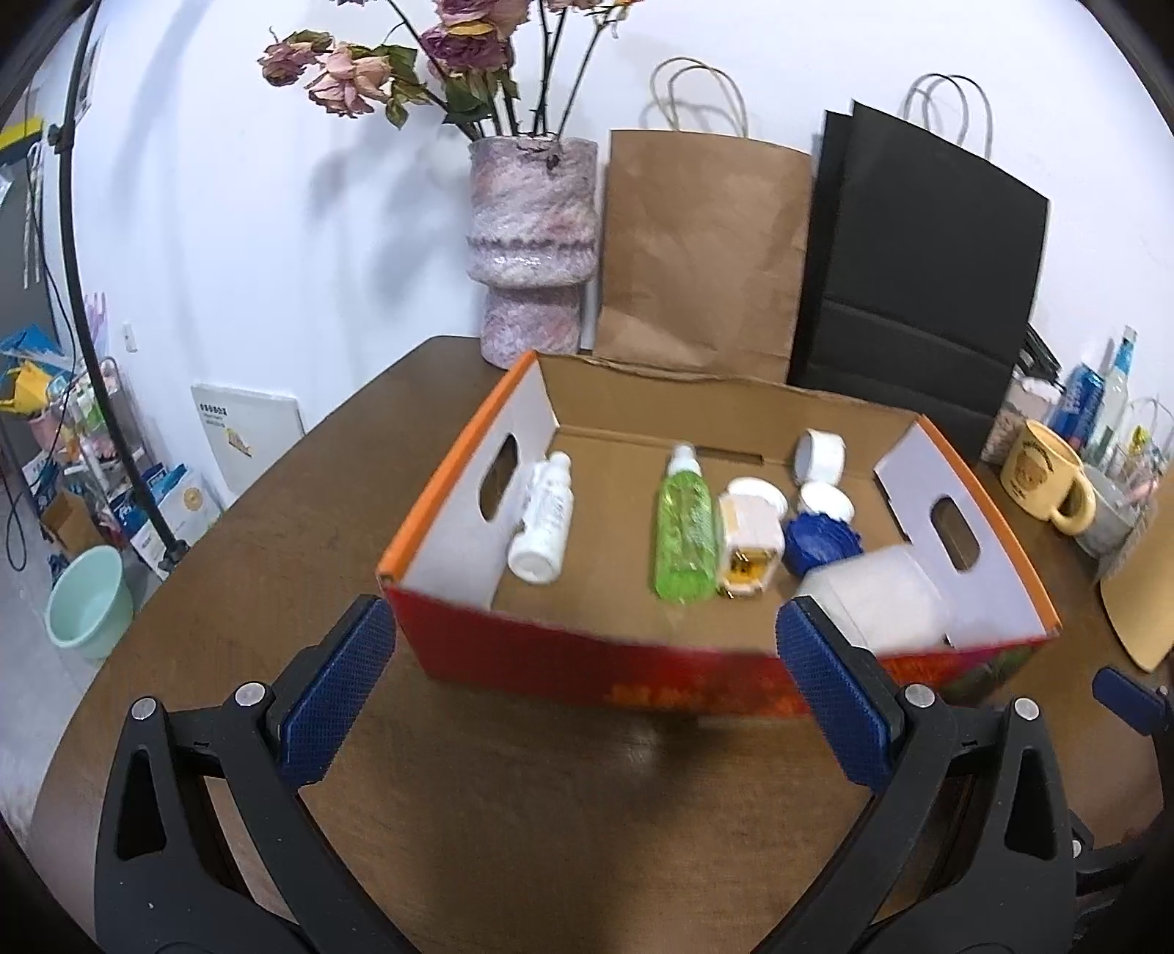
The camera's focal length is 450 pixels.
### How wide is the white bottle at pixel column 536, row 551 from the gripper's point of view? Give it in cm.
Around 2.5 cm, I'd say.

### Can you see whether the cardboard box at pixel column 588, row 637 or the green bottle at pixel column 687, row 534 is farther from the camera?
The green bottle is further.

### How far away from the viewer does the white bottle at pixel column 536, row 551 sit? Give it in cm.
About 22.3 cm.

### If you stretched a string from the white bottle at pixel column 536, row 551 straight to the cardboard box at pixel column 588, row 637, how long would it be? Give it in cm.
8.9 cm or so.

